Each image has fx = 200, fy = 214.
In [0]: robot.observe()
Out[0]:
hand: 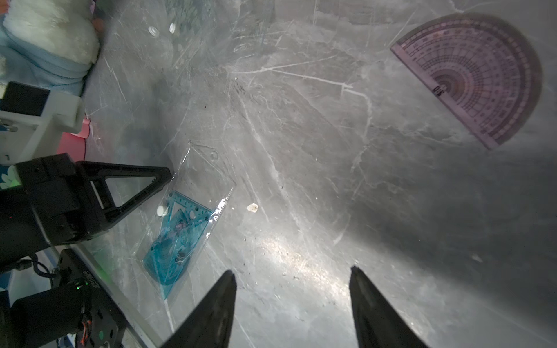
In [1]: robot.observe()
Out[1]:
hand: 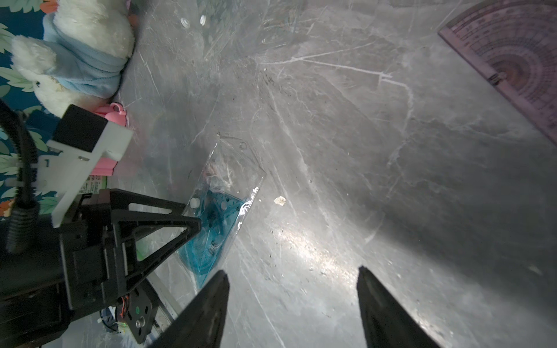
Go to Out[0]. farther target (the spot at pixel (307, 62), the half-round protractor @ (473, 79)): the spot at pixel (307, 62)
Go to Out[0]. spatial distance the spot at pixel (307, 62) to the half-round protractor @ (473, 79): 13 cm
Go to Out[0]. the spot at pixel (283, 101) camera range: 19 cm
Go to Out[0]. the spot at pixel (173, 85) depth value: 27 cm
